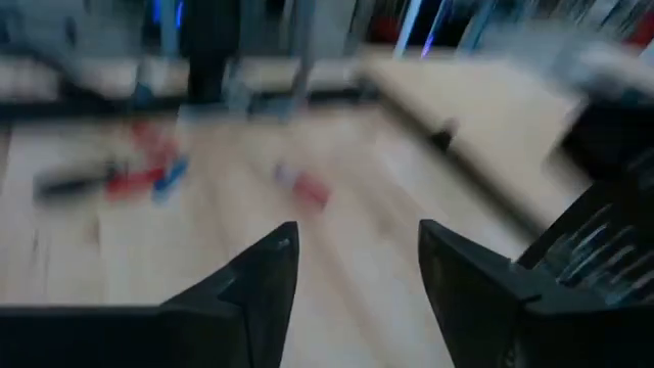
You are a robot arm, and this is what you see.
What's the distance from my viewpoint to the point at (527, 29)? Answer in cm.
441 cm

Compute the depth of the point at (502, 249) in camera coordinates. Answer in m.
0.48 m

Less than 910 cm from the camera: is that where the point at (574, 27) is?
Yes

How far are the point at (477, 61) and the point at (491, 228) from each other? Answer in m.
0.94 m

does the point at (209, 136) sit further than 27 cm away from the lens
Yes

